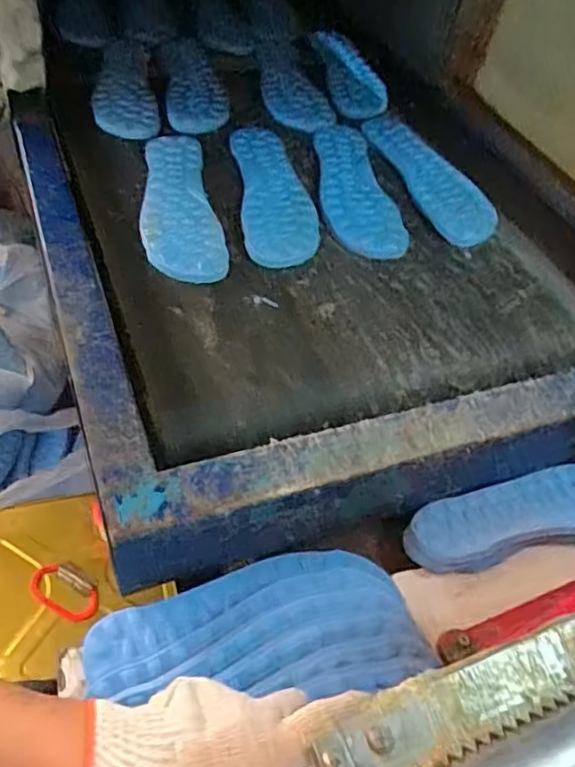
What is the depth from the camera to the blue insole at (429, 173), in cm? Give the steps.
Edge pixels: (382, 114), (484, 242)
Actual span across the line of sight ≈ 19.4 cm
Span in the image = √((484 - 382)² + (242 - 114)²) = 164 px
Focal length ≈ 620 px
Depth = focal length × actual span / span in the image = 620 × 19.4 / 164 = 73.3 cm
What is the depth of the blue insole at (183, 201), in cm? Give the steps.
Edge pixels: (157, 137), (196, 284)
Actual span across the line of sight ≈ 16.0 cm
Span in the image = √((196 - 157)² + (284 - 137)²) = 152 px
Depth = focal length × actual span / span in the image = 620 × 16.0 / 152 = 65.3 cm
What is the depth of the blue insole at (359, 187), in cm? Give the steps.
Edge pixels: (319, 129), (383, 260)
Actual span across the line of sight ≈ 16.6 cm
Span in the image = √((383 - 319)² + (260 - 129)²) = 146 px
Depth = focal length × actual span / span in the image = 620 × 16.6 / 146 = 70.5 cm
